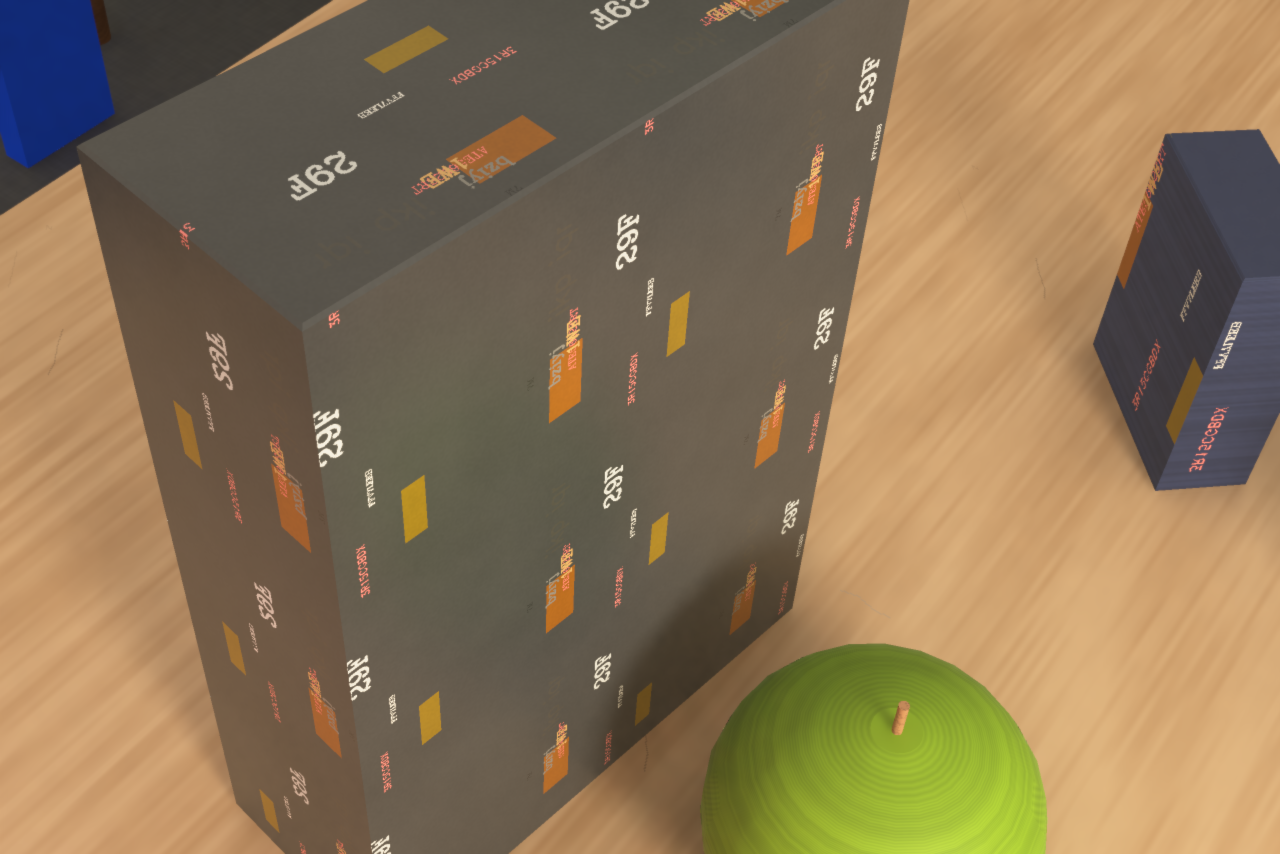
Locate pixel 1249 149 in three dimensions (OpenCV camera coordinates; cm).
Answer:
(18.0, -8.2, 51.5)

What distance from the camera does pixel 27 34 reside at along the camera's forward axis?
1.737 metres

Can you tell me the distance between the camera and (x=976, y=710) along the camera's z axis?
402 mm

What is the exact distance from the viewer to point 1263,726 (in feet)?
1.601

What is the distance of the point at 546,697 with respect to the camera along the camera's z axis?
412mm

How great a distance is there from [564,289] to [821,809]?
5.50 inches

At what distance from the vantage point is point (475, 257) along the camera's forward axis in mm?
290

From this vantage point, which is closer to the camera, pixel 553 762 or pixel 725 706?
pixel 553 762

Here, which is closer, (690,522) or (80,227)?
(690,522)

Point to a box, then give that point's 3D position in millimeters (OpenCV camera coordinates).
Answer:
[1200, 311], at (162, -33, 504)

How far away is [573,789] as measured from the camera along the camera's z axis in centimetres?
45.8

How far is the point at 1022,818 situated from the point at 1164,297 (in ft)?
0.651

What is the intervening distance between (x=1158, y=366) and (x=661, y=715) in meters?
0.191

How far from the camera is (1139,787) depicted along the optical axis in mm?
473

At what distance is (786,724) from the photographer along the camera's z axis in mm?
399

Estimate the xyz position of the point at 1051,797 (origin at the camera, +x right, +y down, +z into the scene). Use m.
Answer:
(0.111, 0.100, 0.469)

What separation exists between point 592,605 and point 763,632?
0.109 m

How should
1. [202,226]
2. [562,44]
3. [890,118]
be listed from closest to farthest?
[202,226], [562,44], [890,118]
